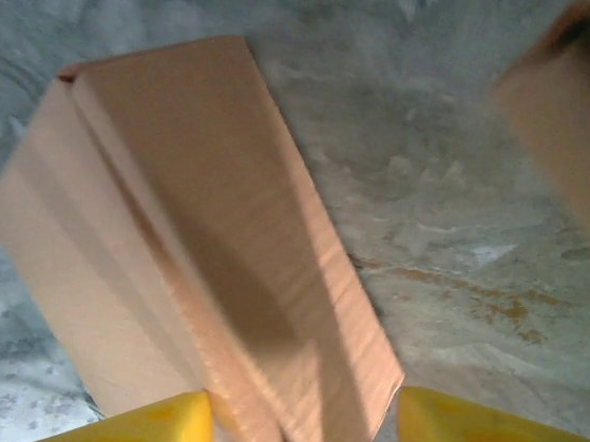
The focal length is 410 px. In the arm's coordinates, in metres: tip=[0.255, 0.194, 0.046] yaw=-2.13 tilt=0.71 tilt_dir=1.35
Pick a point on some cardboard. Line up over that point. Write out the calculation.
Cardboard: at (159, 221)
Spot straight below the gripper: (305, 409)
Error right in the image ~ -0.028 m
Error up in the image ~ 0.044 m
Image right, in the arm's axes = (cos(yaw), sin(yaw)) = (cos(-2.13), sin(-2.13)) = (-0.531, -0.848)
Image up, in the arm's axes = (-sin(yaw), cos(yaw)) = (0.848, -0.531)
Move = error right * image right + error up * image up = -0.028 * (-0.531, -0.848) + 0.044 * (0.848, -0.531) = (0.052, 0.000) m
Goal = tip + move = (0.255, 0.194) + (0.052, 0.000) = (0.307, 0.194) m
Length of the move = sqrt(0.052**2 + 0.000**2) = 0.052 m
Lined up to begin with (within 0.02 m)? 0.052 >= 0.02, so no
